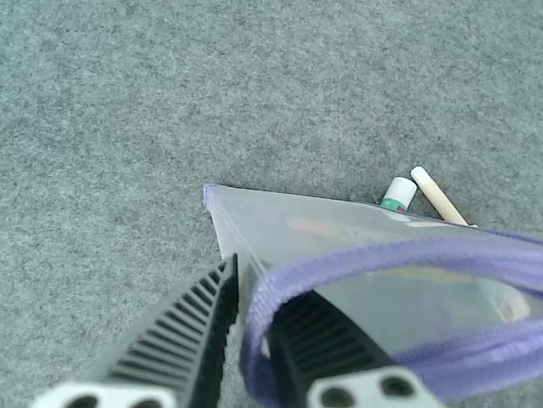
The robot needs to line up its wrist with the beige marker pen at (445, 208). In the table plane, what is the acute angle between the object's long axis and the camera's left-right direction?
56°
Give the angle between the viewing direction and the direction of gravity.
14°
